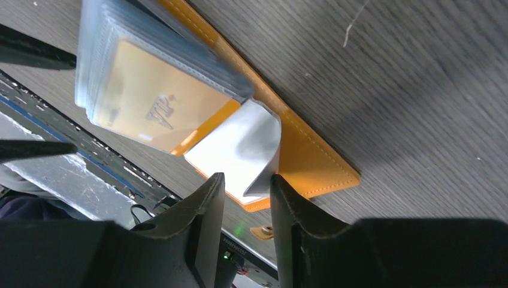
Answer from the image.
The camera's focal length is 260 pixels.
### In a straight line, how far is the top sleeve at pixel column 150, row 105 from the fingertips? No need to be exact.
About 6 centimetres straight-line.

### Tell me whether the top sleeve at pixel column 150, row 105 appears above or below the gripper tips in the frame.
In the frame, the top sleeve at pixel column 150, row 105 is above the gripper tips.

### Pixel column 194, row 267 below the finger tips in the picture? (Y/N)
Y.

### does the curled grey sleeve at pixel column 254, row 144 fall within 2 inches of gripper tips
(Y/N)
Y

